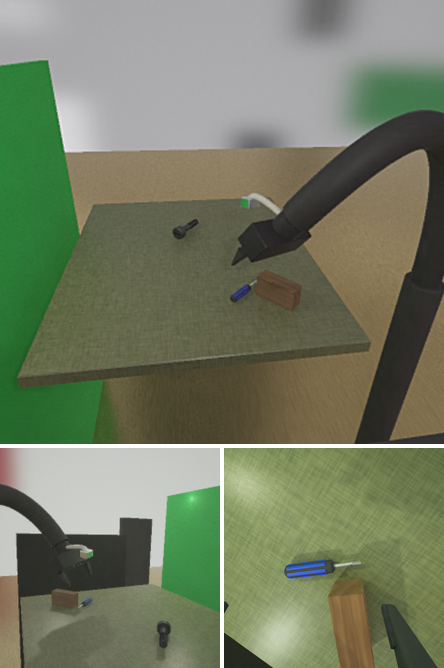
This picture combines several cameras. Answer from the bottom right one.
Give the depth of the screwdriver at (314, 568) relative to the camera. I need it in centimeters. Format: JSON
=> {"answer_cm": 18.4}
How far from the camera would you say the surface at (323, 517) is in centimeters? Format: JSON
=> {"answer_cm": 19.2}
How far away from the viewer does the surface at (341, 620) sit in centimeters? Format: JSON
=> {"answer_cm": 15.0}
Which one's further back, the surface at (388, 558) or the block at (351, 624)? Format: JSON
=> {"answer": "surface at (388, 558)"}
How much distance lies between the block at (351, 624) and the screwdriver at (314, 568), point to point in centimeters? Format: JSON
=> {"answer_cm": 7.5}
